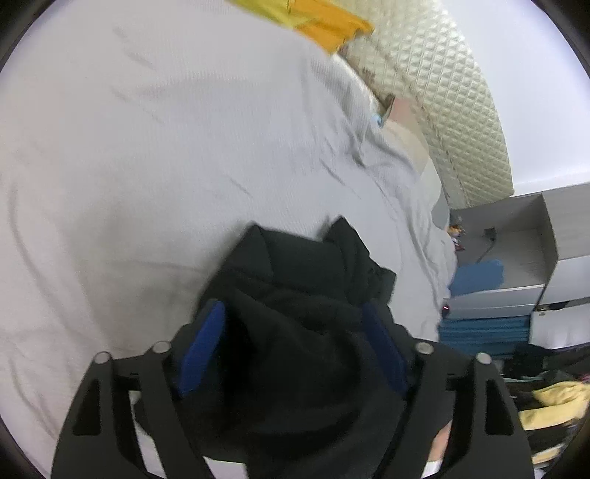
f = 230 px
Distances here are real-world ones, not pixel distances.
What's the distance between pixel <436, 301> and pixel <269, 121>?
approx. 937 mm
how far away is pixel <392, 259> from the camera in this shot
approx. 581 mm
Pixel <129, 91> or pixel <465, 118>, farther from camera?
pixel <465, 118>
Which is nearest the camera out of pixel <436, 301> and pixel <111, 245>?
pixel <111, 245>
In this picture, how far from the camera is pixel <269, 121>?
approx. 322 mm
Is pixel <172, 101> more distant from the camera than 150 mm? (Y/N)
Y
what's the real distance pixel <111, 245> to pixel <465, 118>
approx. 1194 mm
